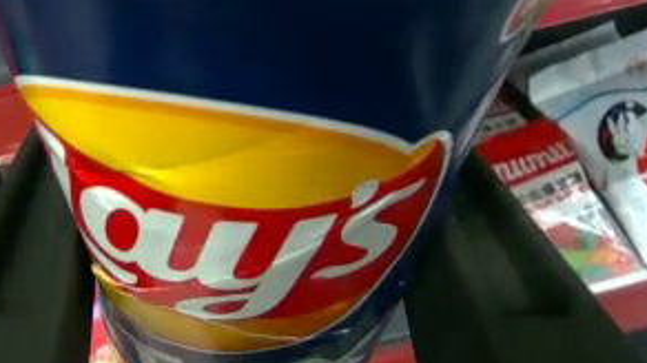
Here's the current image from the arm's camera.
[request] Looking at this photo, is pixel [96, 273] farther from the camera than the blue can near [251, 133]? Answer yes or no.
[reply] Yes.
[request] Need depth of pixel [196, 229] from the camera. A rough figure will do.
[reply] That's 7 centimetres.
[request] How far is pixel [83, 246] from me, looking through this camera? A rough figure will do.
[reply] It's 8 centimetres away.
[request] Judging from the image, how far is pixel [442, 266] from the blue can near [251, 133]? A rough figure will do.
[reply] About 4 centimetres.
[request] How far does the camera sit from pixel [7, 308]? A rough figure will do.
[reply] Roughly 8 centimetres from the viewpoint.
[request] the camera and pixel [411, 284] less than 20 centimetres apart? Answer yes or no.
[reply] Yes.
